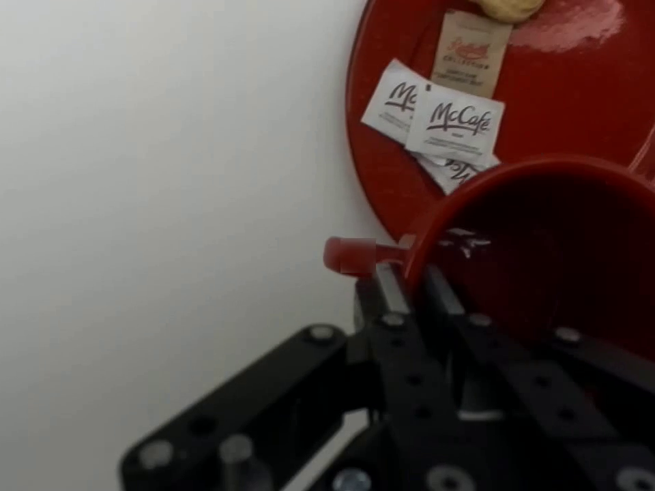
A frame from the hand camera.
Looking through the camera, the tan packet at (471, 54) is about 0.311m away.
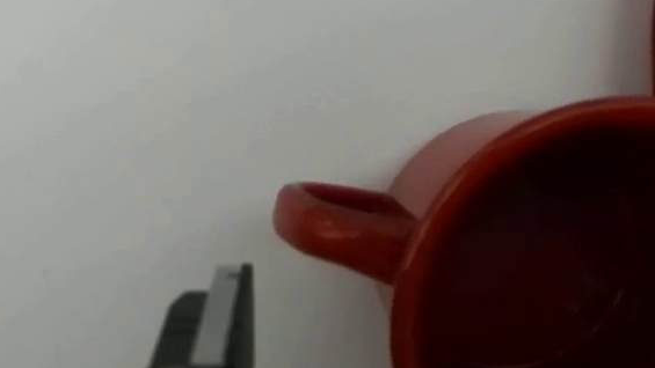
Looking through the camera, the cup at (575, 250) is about 0.244m away.
